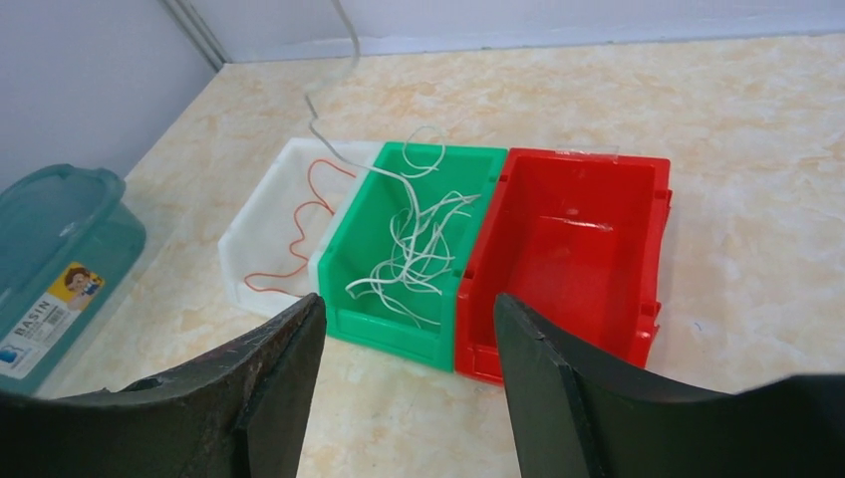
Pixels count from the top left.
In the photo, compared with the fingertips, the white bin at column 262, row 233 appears higher.
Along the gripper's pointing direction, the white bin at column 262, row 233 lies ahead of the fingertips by 20.7 cm.
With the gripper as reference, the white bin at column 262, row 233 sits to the left.
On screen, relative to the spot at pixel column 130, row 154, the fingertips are lower.
